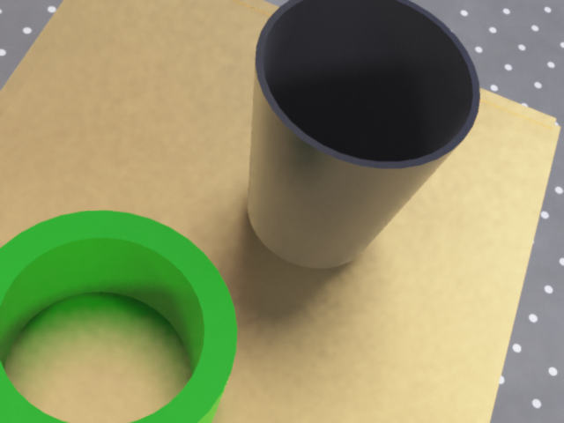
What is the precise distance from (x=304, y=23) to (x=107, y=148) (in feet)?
0.39

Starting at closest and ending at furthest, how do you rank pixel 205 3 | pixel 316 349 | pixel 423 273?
pixel 316 349, pixel 423 273, pixel 205 3

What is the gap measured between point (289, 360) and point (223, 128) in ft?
0.41

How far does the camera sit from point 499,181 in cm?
49.0

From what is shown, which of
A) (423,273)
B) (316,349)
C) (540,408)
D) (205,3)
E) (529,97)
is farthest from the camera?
(529,97)

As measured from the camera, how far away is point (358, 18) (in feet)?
1.33

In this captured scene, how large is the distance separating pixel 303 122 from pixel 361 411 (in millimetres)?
135

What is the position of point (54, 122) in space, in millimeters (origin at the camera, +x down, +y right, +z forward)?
(-42, -108, 458)

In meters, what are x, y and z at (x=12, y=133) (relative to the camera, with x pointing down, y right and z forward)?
(-0.036, -0.125, 0.450)

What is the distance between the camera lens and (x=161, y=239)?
1.252 feet

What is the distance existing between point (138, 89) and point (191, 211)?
0.07 metres

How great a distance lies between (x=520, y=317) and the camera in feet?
3.67

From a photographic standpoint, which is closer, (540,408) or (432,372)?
(432,372)

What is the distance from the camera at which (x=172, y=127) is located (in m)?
0.47

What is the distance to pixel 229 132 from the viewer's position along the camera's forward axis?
1.554 ft

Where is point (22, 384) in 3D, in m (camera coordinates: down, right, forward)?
(0.070, -0.105, 0.390)

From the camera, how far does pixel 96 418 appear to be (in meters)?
0.39

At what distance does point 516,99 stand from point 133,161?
0.93m

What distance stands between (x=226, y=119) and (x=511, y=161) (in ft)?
0.49

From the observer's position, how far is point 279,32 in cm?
38.6

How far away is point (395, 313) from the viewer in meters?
0.44

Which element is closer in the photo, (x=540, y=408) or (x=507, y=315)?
(x=507, y=315)
